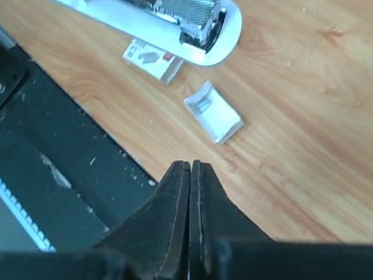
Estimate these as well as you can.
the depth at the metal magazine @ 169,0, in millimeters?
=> 158 millimeters.
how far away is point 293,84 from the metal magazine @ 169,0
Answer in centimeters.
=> Around 26.1 centimeters.
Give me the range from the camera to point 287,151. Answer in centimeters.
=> Estimated at 38.8 centimeters.
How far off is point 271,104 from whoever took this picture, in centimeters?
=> 40.2 centimeters.
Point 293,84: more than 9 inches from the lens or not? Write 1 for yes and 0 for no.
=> 1
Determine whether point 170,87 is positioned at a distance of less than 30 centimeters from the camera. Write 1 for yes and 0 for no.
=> 0
